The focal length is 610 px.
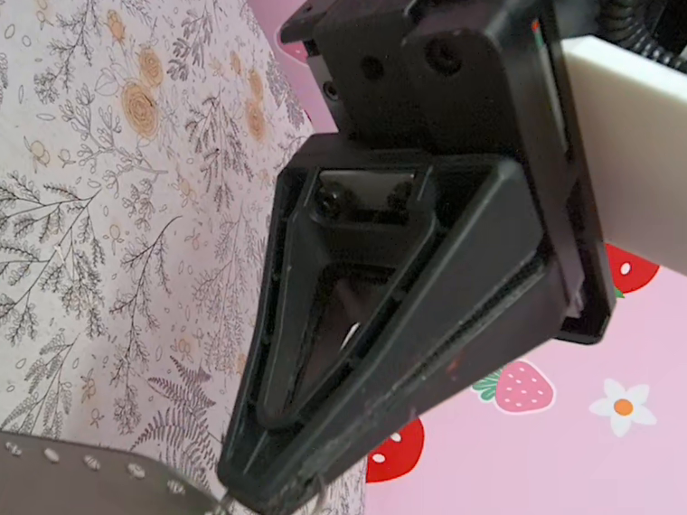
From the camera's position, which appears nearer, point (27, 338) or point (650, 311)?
point (27, 338)

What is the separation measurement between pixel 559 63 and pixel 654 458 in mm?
640

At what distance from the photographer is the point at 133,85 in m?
0.428

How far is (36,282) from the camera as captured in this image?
0.319 m

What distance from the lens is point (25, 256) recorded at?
31.5 centimetres

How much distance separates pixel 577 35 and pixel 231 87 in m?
0.458

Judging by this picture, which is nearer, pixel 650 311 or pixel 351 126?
pixel 351 126

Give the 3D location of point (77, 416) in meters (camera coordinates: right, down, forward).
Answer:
(-0.150, 0.083, 0.329)

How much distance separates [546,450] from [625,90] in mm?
645

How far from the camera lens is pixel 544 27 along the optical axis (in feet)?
0.418

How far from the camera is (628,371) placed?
2.381 feet

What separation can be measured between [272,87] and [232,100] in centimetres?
10.4

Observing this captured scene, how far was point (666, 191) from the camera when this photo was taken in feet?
0.444

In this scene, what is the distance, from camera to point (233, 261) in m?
0.518

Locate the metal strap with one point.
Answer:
(11, 478)

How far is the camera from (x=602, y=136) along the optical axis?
0.468 ft

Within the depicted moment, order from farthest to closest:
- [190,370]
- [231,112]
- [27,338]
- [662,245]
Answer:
[231,112], [190,370], [27,338], [662,245]

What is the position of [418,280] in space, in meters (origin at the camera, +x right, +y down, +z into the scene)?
(0.014, 0.004, 0.122)
